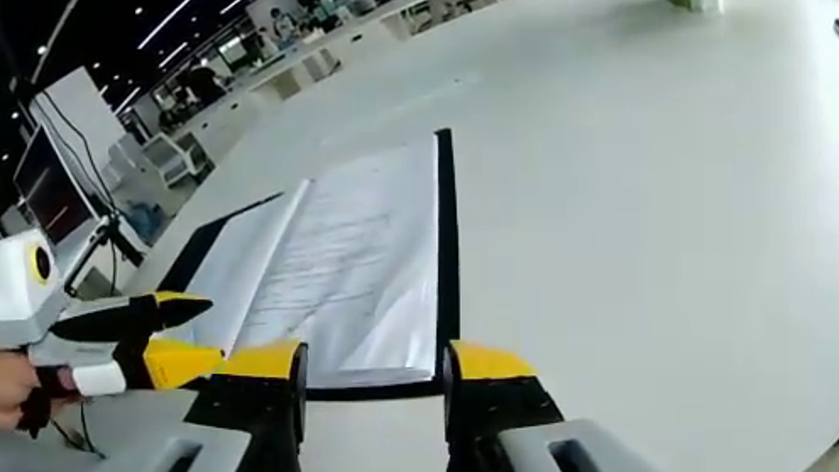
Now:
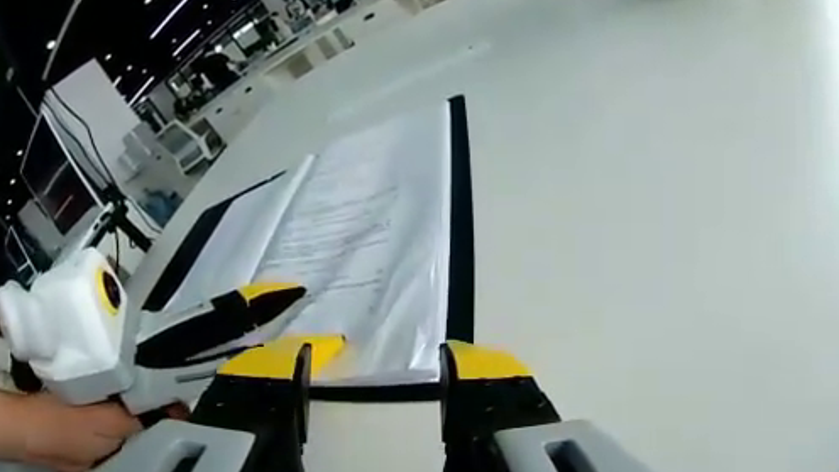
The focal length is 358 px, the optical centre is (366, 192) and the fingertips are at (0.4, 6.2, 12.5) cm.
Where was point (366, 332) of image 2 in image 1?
[362, 339]
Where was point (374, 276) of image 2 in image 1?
[369, 289]
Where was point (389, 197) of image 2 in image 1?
[383, 221]
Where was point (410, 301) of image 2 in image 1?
[403, 312]
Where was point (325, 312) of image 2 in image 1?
[324, 321]
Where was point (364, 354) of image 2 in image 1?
[360, 358]
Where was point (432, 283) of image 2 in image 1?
[423, 297]
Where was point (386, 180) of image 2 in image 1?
[379, 206]
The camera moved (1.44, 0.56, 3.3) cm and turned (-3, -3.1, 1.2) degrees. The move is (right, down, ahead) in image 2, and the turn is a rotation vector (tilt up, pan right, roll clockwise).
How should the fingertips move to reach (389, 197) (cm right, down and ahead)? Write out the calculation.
Same point in image 1: (383, 221)
Lens distortion: small
Corrected for the turn = (383, 221) rotated by (3, 3.1, -1.2) degrees = (403, 202)
Disparity in x = 403 - 389 = 14 px
Pixels from centre = 403 - 366 = 37 px
Depth = (focal length * move right - pixels from centre * move ahead) / disparity = (358 * 1.44 - 37 * 3.3) / 14 = (515.52 - 122.1) / 14 = 393.42 / 14 = 28.1 cm
Right of the camera = (x - centre x) * depth / focal length = (389 - 366) * 28.1 / 358 = 1.8 cm
Down from the camera = (y - centre y) * depth / focal length = (197 - 192) * 28.1 / 358 = 0.4 cm
From the fingertips = (right, down, depth) - fingertips = (1.8, 0.4, 28.1) - (0.4, 6.2, 12.5) = (1.4, -5.8, 15.6) cm
If I closed now, would that point be between the fingertips? no
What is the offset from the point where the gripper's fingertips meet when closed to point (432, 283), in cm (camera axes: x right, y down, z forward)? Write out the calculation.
Same point in image 1: (423, 297)
Lens distortion: too large to triangulate
Estimated depth ≈ 19.4 cm
Right of the camera ≈ 3.7 cm
Down from the camera ≈ 5.1 cm
From the fingertips = (right, down, depth) - fingertips = (3.7, 5.1, 19.4) - (0.4, 6.2, 12.5) = (3.3, -1.1, 6.9) cm
If I closed now, would that point be between the fingertips? no
